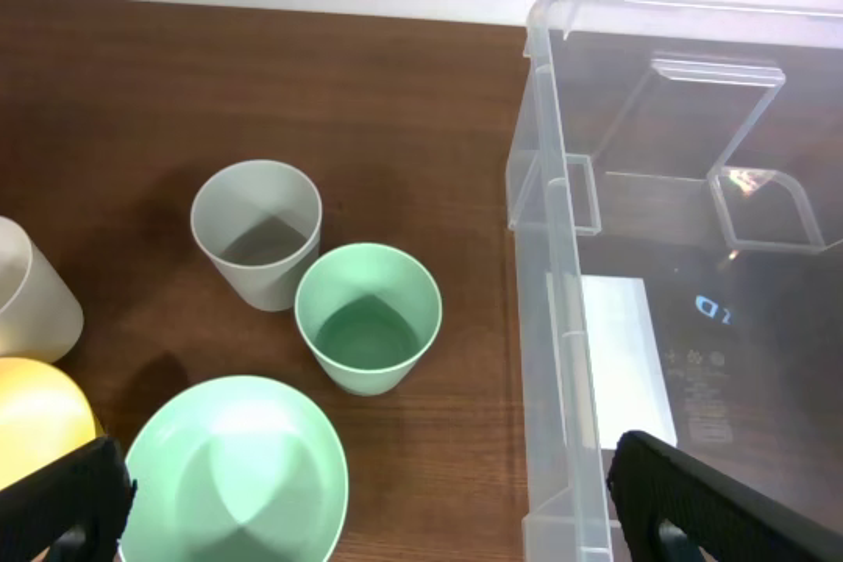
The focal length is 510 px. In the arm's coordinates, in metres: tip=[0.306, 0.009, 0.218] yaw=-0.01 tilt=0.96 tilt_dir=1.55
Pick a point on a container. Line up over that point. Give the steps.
Container: pixel (692, 161)
Going straight down, the gripper lands at: (365, 530)
Offset right in the picture ≈ 0.259 m
Offset up in the picture ≈ 0.268 m
Picture right, in the arm's axes = (cos(yaw), sin(yaw)) = (cos(-0.01), sin(-0.01)) = (1.000, -0.010)
Picture up, in the arm's axes = (-sin(yaw), cos(yaw)) = (0.010, 1.000)
Move = offset right × picture right + offset up × picture up = 0.259 × (1.000, -0.010) + 0.268 × (0.010, 1.000) = (0.262, 0.265) m
New position = tip + move = (0.306, 0.009) + (0.262, 0.265) = (0.568, 0.274) m
Length of the move = √(0.262² + 0.265²) = 0.373 m
Lined up before the move (within 0.02 m)? 0.373 ≥ 0.02, so no
